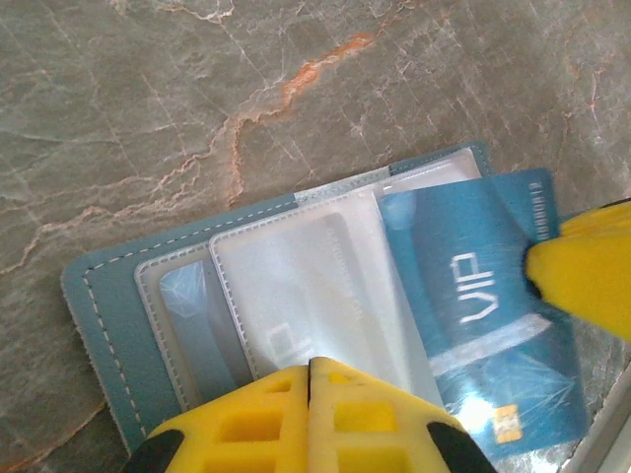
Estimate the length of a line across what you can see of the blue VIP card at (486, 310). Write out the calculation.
Physical size ≈ 8.6 cm
Endpoints: (463, 181), (513, 454)
Size in pixels = √((513 − 463)² + (454 − 181)²) = 278 px
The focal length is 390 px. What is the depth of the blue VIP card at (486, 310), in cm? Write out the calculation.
Distance = focal length × physical size ÷ size in pixels = 390 × 8.6 ÷ 278 = 12.1 cm
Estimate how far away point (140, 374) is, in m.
0.081
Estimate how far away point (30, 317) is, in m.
0.076
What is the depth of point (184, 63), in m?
0.105
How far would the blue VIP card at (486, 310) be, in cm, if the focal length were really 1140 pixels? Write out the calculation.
Distance = focal length × physical size ÷ size in pixels = 1140 × 8.6 ÷ 278 = 35.3 cm
